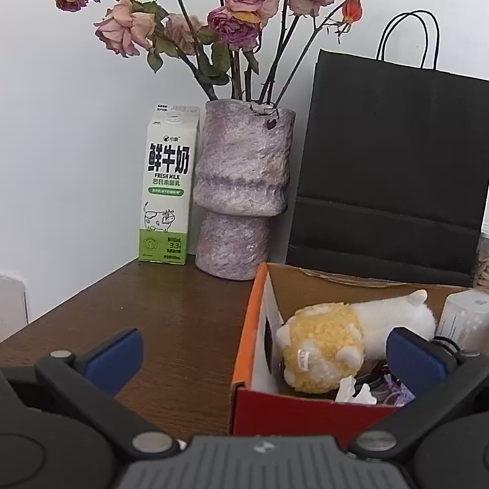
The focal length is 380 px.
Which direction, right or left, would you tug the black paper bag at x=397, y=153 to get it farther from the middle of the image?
right
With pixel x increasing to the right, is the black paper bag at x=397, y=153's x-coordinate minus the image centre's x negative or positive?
positive
